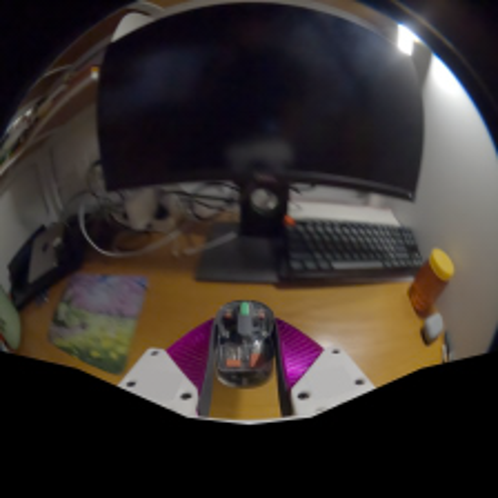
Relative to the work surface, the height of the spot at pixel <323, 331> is 0.0 inches.
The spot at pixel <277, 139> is 9.5 inches above the work surface.
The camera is 10.9 inches above the work surface.
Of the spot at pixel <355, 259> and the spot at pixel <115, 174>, the spot at pixel <115, 174> is higher.
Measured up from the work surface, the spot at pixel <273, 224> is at 1.9 inches.
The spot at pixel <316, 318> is 0.0 inches above the work surface.
